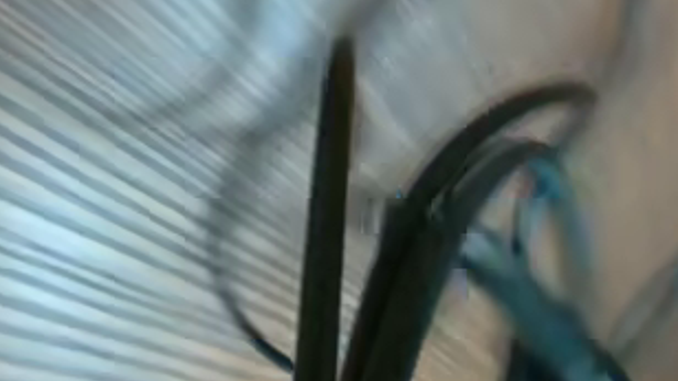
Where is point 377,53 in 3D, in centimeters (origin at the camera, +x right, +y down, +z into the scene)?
(0.8, -3.0, 15.8)

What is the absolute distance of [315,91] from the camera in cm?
15.7

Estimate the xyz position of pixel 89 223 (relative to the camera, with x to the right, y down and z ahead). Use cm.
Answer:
(-5.4, 0.7, 15.4)

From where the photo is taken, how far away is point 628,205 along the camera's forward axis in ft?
0.98

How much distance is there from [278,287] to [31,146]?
0.10 meters

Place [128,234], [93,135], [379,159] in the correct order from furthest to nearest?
[379,159]
[128,234]
[93,135]

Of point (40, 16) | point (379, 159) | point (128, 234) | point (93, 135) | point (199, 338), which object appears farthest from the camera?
point (199, 338)

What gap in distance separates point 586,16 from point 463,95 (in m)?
0.04

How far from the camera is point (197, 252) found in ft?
0.59

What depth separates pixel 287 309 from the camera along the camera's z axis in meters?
0.23

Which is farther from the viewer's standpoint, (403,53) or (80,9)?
(403,53)

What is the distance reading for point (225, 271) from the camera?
192mm

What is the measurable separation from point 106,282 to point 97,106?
55 millimetres

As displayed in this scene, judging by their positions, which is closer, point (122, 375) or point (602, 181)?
point (122, 375)

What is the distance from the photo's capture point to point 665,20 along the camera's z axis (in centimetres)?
20.6

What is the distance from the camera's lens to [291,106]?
0.16 metres

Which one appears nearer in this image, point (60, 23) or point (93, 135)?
point (60, 23)

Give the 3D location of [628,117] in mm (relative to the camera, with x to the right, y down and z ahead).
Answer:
(96, -24, 238)

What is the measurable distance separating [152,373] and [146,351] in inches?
0.57

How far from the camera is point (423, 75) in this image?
171 millimetres

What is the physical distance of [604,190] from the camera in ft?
0.90

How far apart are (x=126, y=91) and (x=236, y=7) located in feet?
0.09

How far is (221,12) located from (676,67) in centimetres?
16.3
